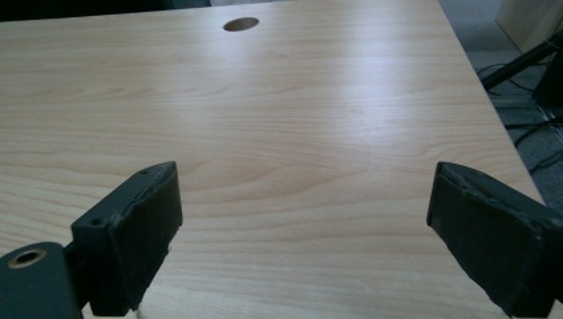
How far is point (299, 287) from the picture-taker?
0.134 metres

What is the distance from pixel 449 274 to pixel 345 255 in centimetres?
4.6

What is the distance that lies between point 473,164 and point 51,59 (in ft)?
1.648

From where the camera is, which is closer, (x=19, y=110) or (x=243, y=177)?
(x=243, y=177)

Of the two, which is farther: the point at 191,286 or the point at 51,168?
the point at 51,168

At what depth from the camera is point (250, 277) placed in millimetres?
141

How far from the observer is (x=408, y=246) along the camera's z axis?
14.1 centimetres

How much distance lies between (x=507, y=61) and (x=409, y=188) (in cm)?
176.5

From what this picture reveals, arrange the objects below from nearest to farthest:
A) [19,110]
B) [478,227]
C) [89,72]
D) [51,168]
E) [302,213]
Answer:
1. [478,227]
2. [302,213]
3. [51,168]
4. [19,110]
5. [89,72]

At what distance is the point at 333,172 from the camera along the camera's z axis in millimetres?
182

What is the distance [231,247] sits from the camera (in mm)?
153

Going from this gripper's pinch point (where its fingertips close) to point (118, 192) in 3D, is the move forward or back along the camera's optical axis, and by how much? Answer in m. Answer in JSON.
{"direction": "back", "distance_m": 0.039}

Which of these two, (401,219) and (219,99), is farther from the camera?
(219,99)

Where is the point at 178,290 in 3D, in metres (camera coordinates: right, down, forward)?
(-0.050, 0.064, 0.140)

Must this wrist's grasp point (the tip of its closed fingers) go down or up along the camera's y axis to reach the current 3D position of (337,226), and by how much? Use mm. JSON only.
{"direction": "down", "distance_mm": 30}

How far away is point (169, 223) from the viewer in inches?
3.40

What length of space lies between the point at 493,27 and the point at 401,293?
2.191 metres

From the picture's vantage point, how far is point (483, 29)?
5.634 ft

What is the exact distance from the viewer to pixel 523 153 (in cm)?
102.9

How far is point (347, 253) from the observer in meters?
0.143

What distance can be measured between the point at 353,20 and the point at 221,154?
0.843 feet

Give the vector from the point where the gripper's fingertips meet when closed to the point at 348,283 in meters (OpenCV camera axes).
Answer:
(0.022, 0.051, 0.020)

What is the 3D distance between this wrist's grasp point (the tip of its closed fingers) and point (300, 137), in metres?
0.100

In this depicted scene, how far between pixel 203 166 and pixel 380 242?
0.405ft

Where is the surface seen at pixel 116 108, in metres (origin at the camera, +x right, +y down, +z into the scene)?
(-0.157, -0.048, 0.274)

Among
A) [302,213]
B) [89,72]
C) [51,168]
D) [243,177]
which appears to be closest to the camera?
[302,213]

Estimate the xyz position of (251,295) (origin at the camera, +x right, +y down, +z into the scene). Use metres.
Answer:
(-0.014, 0.064, 0.134)
